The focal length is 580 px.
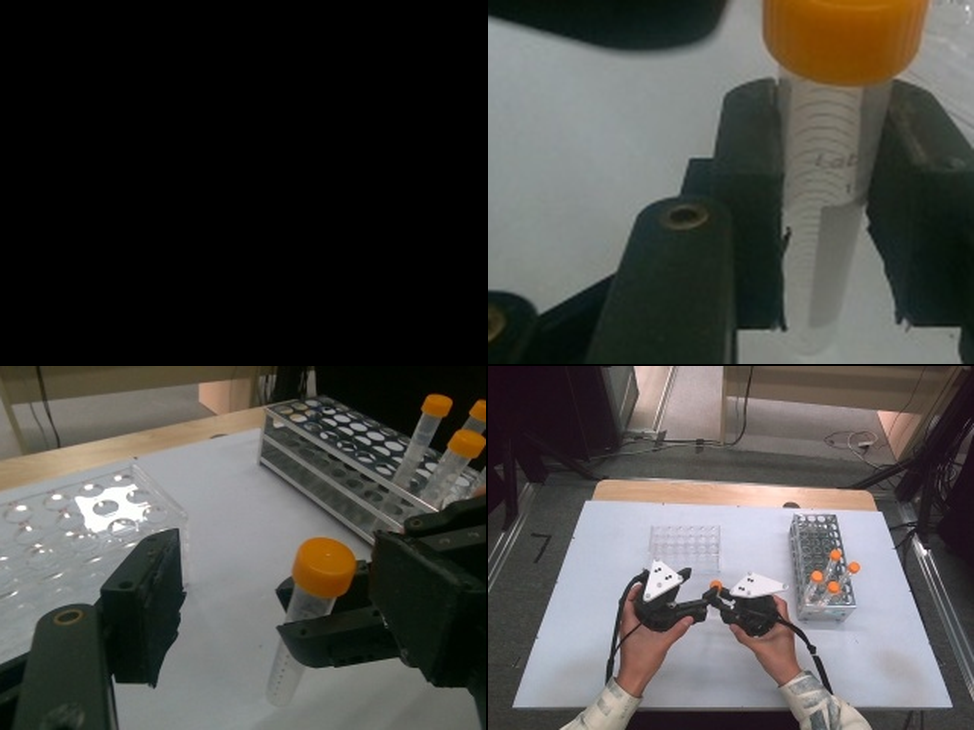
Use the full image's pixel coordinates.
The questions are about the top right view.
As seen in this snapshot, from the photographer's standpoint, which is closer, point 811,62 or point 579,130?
point 811,62

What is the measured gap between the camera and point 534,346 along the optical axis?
0.063 metres

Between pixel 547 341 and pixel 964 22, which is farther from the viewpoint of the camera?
pixel 964 22

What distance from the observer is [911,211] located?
77mm

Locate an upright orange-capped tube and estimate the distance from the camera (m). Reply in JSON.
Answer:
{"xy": [832, 136], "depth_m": 0.076}

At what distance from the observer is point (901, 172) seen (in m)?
0.079

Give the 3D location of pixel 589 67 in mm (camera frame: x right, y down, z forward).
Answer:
(-63, -52, 262)

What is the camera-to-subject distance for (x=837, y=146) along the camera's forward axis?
3.07 inches

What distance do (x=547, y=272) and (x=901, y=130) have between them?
0.154m

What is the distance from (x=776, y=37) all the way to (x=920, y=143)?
2.9cm

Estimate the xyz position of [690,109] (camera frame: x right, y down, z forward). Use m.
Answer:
(-0.017, -0.031, 0.242)

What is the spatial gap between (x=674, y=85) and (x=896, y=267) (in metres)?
0.183

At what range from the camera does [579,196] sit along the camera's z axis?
22.1 centimetres

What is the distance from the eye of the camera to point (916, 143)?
79 millimetres

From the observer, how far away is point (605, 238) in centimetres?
20.9

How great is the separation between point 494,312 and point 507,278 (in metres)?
0.149

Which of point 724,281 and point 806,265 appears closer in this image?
point 724,281

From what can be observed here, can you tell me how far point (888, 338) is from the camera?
0.178 m
